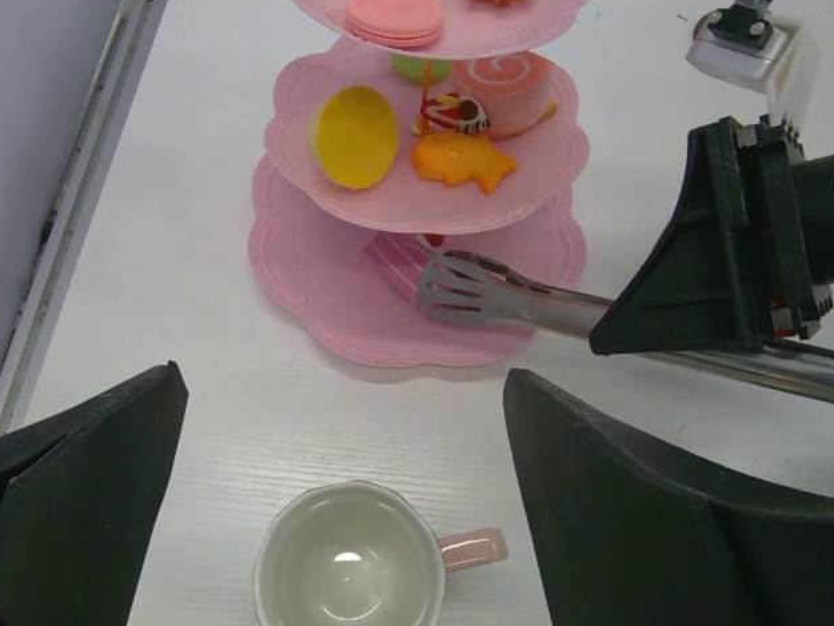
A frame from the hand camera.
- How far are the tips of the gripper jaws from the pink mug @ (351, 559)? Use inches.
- About 7.2 in.
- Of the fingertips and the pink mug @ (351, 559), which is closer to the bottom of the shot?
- The pink mug @ (351, 559).
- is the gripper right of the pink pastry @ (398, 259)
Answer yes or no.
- No.
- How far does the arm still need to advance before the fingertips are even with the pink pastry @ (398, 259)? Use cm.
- About 22.4 cm.
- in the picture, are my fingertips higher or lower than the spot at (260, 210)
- Lower.
